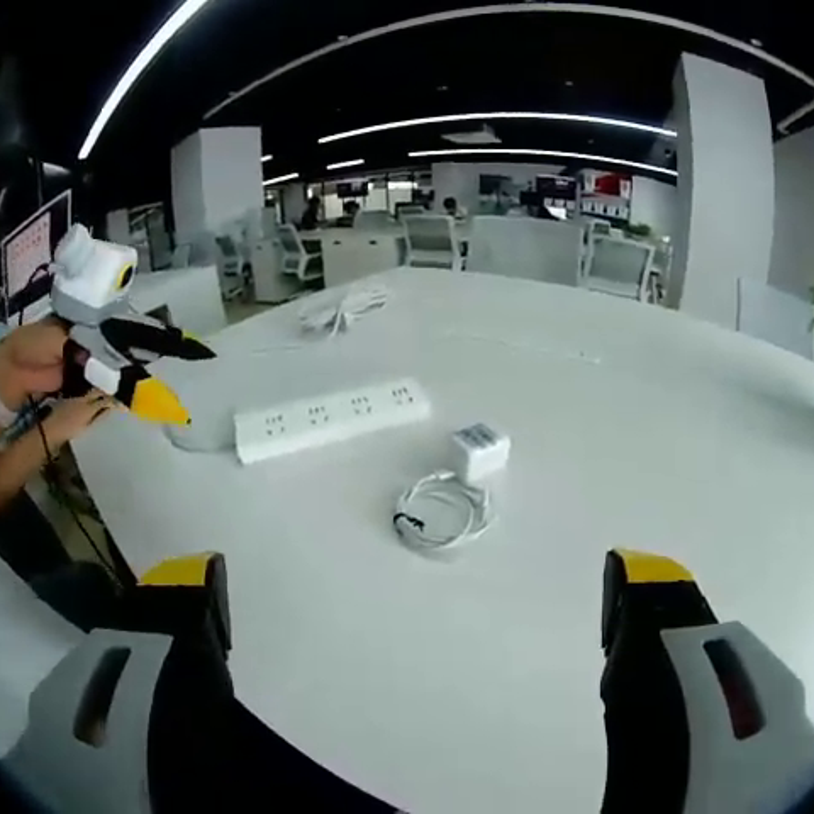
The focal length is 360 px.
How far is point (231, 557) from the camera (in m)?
0.23
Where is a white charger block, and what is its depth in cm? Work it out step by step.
Position in the image: (480, 450)
Opposite edges: (480, 423), (480, 479)
Span in pixels = 479 - 423 = 56 px
Actual span ≈ 4.8 cm
Distance from the camera = focal length · actual span / span in pixels = 360 · 4.8 / 56 = 30.9 cm
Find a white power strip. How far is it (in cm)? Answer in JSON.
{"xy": [301, 424], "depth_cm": 33.5}
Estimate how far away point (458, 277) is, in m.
1.05
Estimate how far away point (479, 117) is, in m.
3.71
